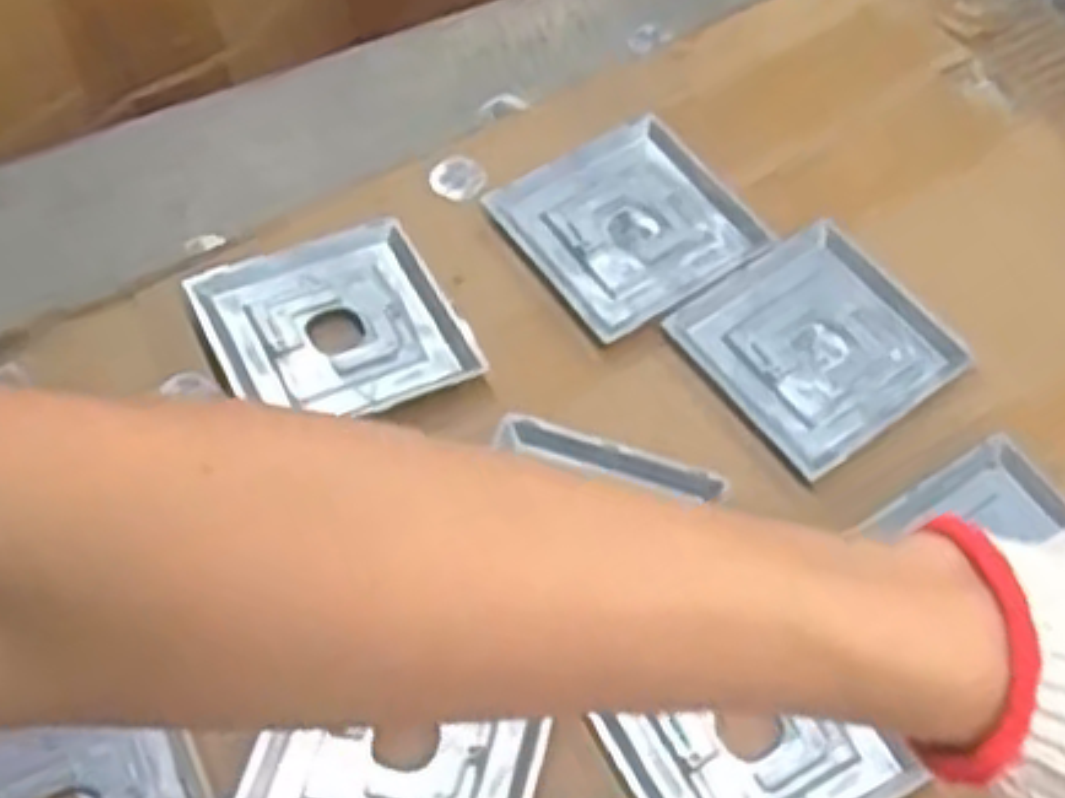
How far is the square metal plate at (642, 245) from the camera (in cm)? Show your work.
Edge pixels: (539, 276), (707, 169)
True span ≈ 8.5 cm
Span in pixels = √((707 − 539)² + (276 − 169)²) = 199 px
Focal length ≈ 1430 px
Distance = focal length × true span / span in pixels = 1430 × 8.5 / 199 = 61.1 cm
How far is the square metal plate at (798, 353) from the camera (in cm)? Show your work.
Edge pixels: (745, 264), (895, 424)
True span ≈ 8.8 cm
Span in pixels = √((895 − 745)² + (424 − 264)²) = 219 px
Distance = focal length × true span / span in pixels = 1430 × 8.8 / 219 = 57.5 cm
